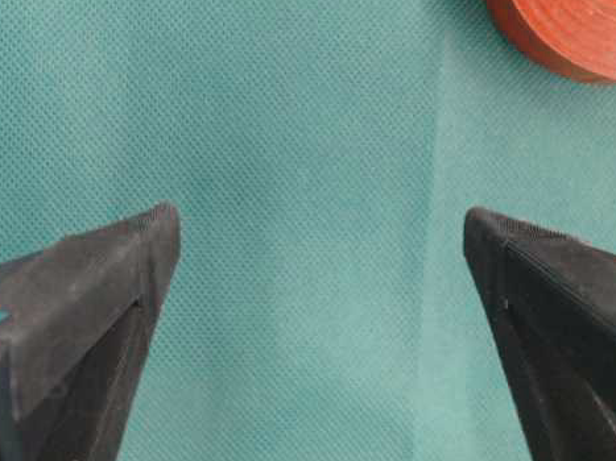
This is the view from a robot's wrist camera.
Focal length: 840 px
Seen from the camera, pixel [596, 329] lies at a depth of 108 mm.
From the viewpoint of this photo, pixel [486, 17] is 210 mm away.
Of pixel [602, 395] and pixel [157, 156], the lower depth value goes to pixel [602, 395].
Pixel [591, 16] sits 195 mm from the camera.
The range from the camera to pixel [526, 399] is 137 mm.
The camera sees pixel [317, 379] at a depth of 215 mm.
The straight-line distance between pixel [602, 395] and pixel [596, 329] is 10 mm.
